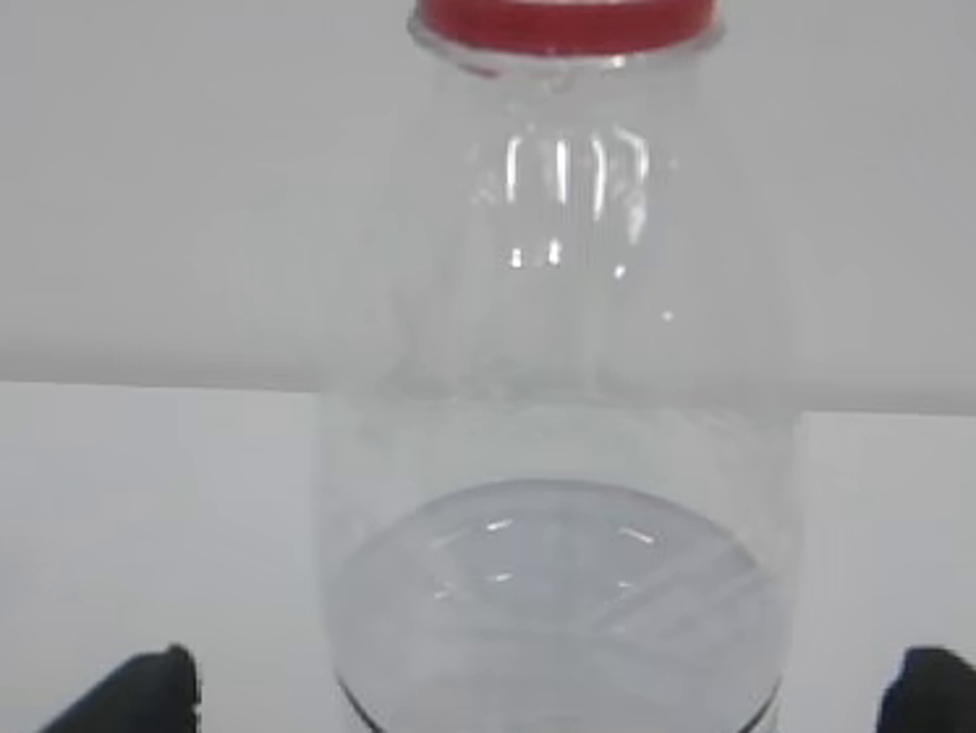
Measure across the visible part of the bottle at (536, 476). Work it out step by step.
Real size ≈ 15.3 cm
Endpoints: (320, 476), (796, 476)
Size in pixels = 796 − 320 = 476 px
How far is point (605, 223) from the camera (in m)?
0.425
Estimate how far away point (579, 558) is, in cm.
14.5
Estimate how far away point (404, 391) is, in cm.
46.0
